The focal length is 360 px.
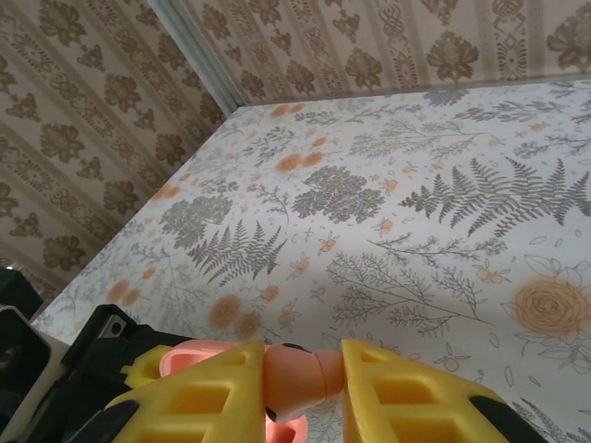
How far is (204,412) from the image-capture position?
0.237 ft

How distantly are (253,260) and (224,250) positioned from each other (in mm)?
57

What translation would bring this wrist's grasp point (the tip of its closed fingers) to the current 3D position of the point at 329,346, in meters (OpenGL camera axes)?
(0.025, -0.070, -0.210)

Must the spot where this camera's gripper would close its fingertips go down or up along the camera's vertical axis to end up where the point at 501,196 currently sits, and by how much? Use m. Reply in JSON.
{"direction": "up", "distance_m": 0.058}

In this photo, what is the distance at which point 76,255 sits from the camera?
661mm

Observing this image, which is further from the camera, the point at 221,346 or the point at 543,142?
the point at 543,142

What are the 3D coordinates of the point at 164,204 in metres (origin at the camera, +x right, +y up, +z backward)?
(-0.232, 0.029, -0.627)

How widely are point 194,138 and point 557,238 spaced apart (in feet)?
2.301

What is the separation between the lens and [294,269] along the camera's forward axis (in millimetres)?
380

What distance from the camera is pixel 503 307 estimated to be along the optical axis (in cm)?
25.9

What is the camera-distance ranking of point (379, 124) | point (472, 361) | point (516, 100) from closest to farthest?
1. point (472, 361)
2. point (516, 100)
3. point (379, 124)

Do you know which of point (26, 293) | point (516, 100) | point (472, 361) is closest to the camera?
point (26, 293)

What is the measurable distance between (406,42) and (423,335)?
40.7 cm

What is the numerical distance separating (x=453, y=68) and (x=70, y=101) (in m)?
0.620

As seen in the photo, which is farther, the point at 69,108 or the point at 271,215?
the point at 69,108

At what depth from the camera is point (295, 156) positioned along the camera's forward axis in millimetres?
534

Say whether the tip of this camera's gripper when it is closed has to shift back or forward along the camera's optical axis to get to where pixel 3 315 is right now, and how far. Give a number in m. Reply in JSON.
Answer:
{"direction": "forward", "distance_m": 0.026}

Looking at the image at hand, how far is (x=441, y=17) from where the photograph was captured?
445 millimetres

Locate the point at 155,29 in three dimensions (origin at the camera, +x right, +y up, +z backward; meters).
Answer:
(-0.279, 0.374, -0.697)

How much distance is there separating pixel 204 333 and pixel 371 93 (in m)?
0.457

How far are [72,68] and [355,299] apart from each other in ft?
2.037

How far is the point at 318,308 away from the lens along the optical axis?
33.4 centimetres

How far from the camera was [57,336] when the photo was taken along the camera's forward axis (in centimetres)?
50.4

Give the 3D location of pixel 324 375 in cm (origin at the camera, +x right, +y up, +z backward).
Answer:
(0.6, -3.5, -8.1)

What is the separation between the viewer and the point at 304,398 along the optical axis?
0.262 ft

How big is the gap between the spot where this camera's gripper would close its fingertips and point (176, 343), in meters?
0.096

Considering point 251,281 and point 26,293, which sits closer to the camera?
point 26,293
